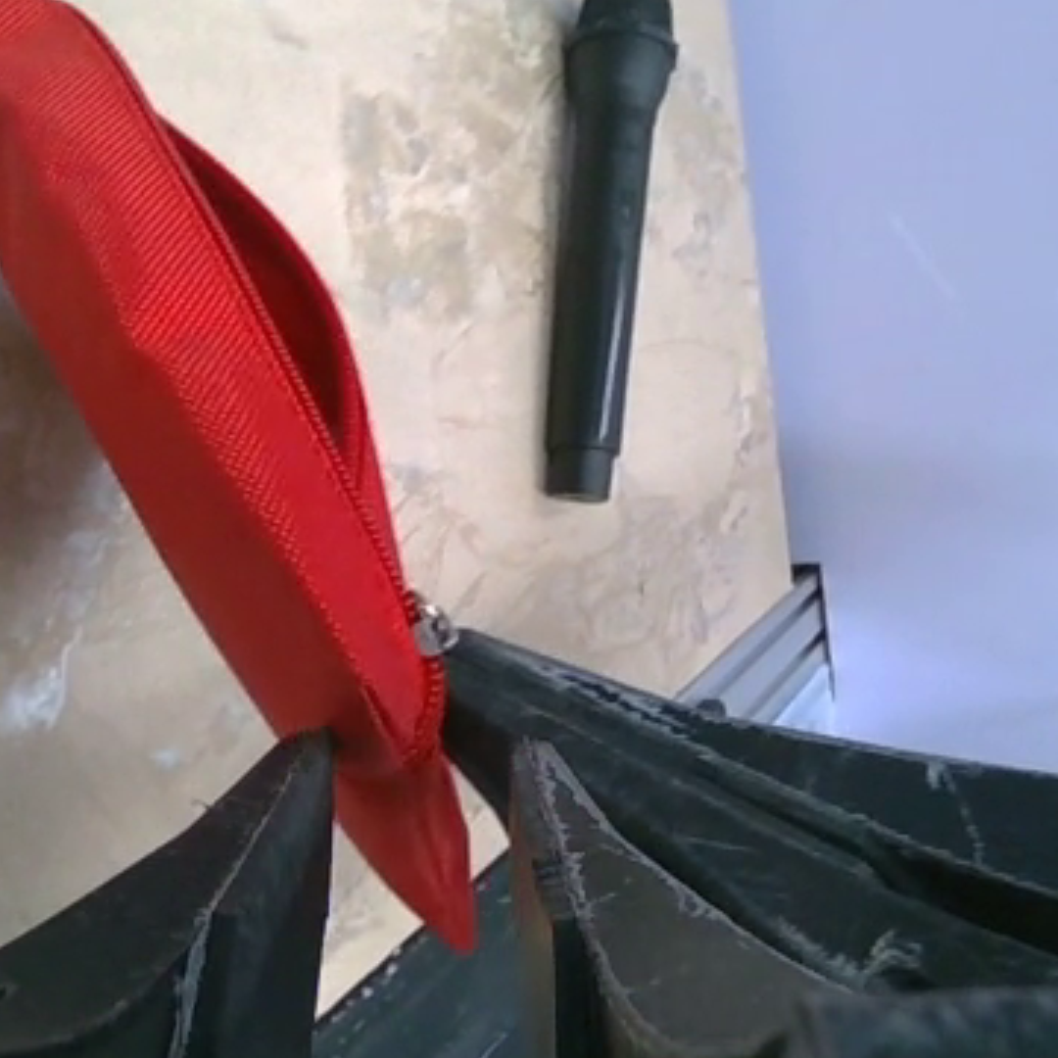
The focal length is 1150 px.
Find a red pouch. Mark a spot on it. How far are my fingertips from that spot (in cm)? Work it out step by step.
Where the fingertips would meet: pixel (416, 760), depth ≈ 14.8 cm
Red pouch: pixel (183, 318), depth ≈ 14.7 cm
Forward = object depth − fingertip depth = 14.7 − 14.8 = -0.1 cm
Right of the fingertips ≈ -3.0 cm
Down from the fingertips ≈ -5.7 cm
Distance = √(forward² + right² + down²) = √((-0.1)² + (-3.0)² + (-5.7)²) = 6.4 cm
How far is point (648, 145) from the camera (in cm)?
50.5
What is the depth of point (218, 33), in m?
0.345
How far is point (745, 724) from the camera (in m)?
0.161
